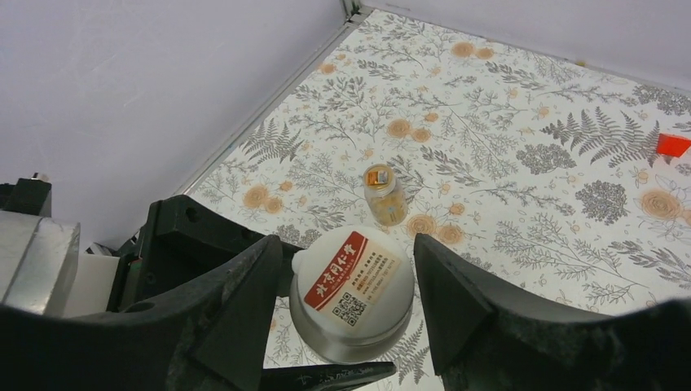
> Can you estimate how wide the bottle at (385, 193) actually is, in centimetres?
4.8
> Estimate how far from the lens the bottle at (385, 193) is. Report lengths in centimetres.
43.5
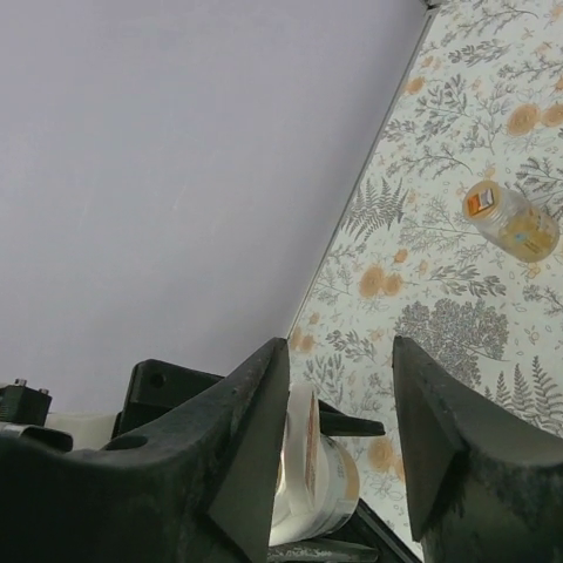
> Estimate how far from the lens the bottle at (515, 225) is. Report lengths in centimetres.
44.7
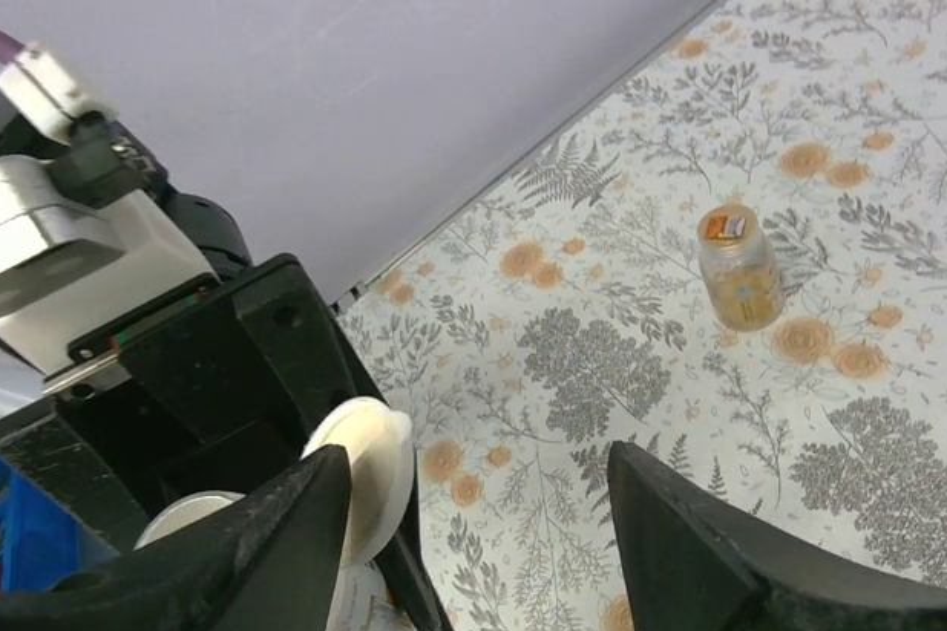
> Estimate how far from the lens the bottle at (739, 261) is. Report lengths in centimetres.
44.6
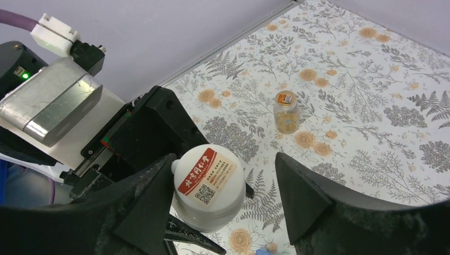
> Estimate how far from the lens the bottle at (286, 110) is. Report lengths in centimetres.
43.2
